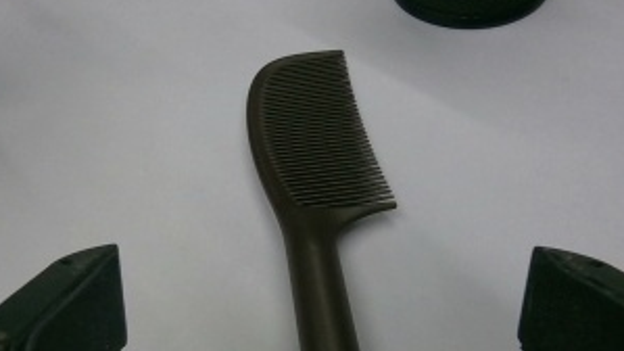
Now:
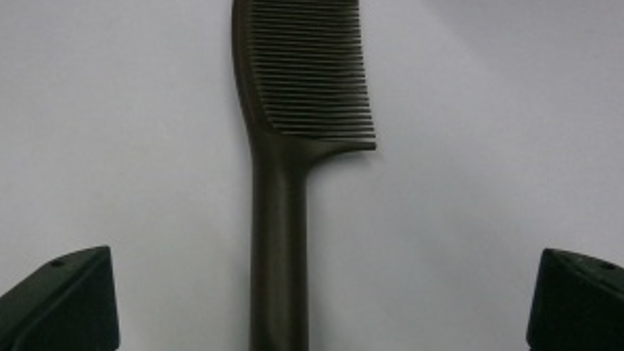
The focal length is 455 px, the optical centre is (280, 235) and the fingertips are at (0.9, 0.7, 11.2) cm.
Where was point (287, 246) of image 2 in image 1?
[330, 304]
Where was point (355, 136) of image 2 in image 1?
[376, 200]
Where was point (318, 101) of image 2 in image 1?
[335, 176]
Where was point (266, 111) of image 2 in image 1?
[289, 192]
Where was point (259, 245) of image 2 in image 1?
[302, 309]
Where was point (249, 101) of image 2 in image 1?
[272, 186]
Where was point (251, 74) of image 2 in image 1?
[271, 164]
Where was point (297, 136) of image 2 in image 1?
[322, 208]
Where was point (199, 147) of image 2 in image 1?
[232, 236]
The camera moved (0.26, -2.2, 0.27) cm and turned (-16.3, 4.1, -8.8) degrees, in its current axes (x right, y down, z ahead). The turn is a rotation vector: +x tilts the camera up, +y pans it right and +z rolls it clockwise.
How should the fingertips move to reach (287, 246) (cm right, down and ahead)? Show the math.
In image 1: (330, 304)
Lens distortion: small
With the camera's turn undone = (330, 304) rotated by (16.3, -4.1, 8.8) degrees = (296, 178)
Parallax in y = 178 − 246 = -68 px
Pixels from centre = 178 − 235 = -57 px
Depth = (focal length × move down − pixels from centre × move ahead) / parallax = (455 × (-2.2) − (-57) × 0.27) / (-68) = (-1001 − (-15.39)) / (-68) = -985.61 / (-68) = 14.5 cm
Right of the camera = (x − centre x) × depth / focal length = (287 − 280) × 14.5 / 455 = 0.2 cm
Down from the camera = (y − centre y) × depth / focal length = (246 − 235) × 14.5 / 455 = 0.4 cm
Offset = (right, down, depth) − fingertips = (0.2, 0.4, 14.5) − (0.9, 0.7, 11.2) = (-0.7, -0.3, 3.3) cm
Is that point where the fingertips would close? no
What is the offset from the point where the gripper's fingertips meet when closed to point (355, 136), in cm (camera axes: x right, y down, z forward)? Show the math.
In image 1: (376, 200)
Lens distortion: small
With the camera's turn undone = (376, 200) rotated by (16.3, -4.1, 8.8) degrees = (362, 79)
Parallax in y = 79 − 136 = -57 px
Pixels from centre = 79 − 235 = -156 px
Depth = (focal length × move down − pixels from centre × move ahead) / parallax = (455 × (-2.2) − (-156) × 0.27) / (-57) = (-1001 − (-42.12)) / (-57) = -958.88 / (-57) = 16.8 cm
Right of the camera = (x − centre x) × depth / focal length = (355 − 280) × 16.8 / 455 = 2.8 cm
Down from the camera = (y − centre y) × depth / focal length = (136 − 235) × 16.8 / 455 = -3.7 cm
Offset = (right, down, depth) − fingertips = (2.8, -3.7, 16.8) − (0.9, 0.7, 11.2) = (1.9, -4.4, 5.6) cm
Is that point where the fingertips would close? no
